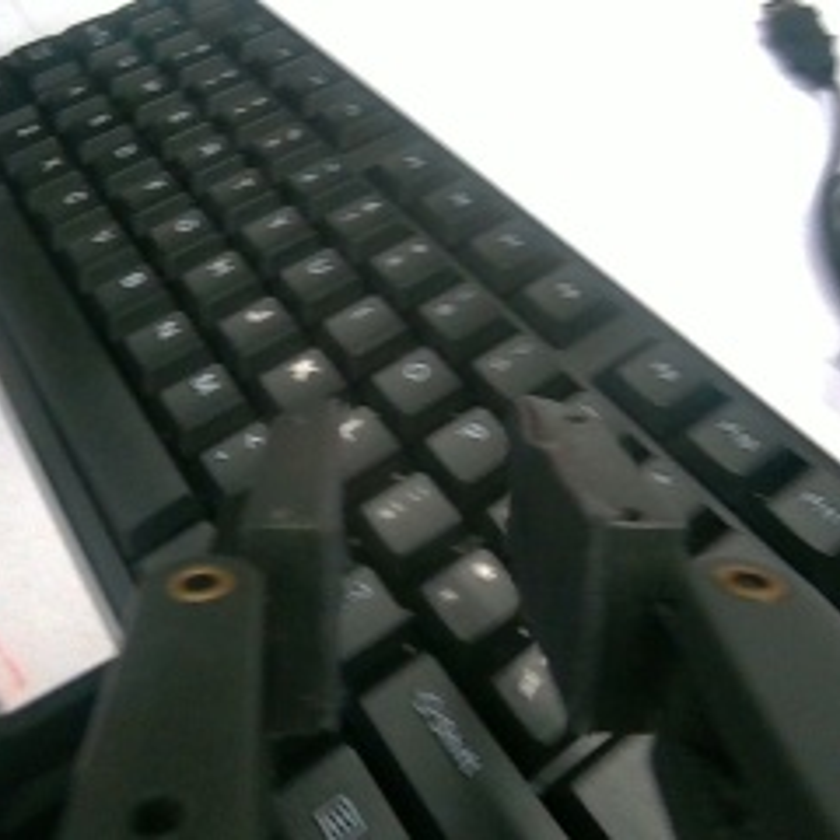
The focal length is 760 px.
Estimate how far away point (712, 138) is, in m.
0.231
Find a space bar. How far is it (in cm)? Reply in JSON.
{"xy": [145, 502], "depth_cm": 14.7}
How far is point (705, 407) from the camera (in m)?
0.149
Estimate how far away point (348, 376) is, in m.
0.164
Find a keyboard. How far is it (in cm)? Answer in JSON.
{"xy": [232, 253], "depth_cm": 18.1}
